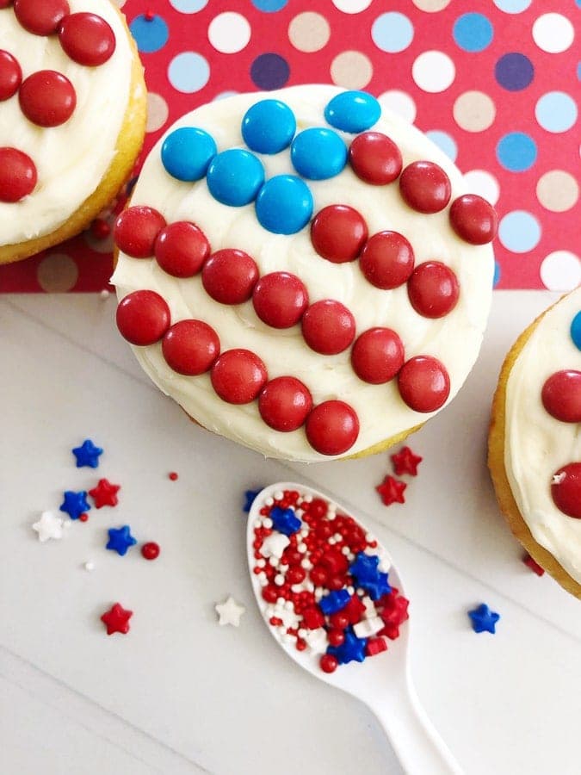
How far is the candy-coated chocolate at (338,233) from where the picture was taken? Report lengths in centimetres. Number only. 21.5
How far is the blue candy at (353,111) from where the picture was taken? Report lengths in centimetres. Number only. 22.1
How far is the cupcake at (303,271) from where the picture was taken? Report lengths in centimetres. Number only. 21.7
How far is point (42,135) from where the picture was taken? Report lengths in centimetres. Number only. 22.2
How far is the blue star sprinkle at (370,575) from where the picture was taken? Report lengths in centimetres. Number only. 24.4
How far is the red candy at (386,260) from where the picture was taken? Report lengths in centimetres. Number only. 21.5
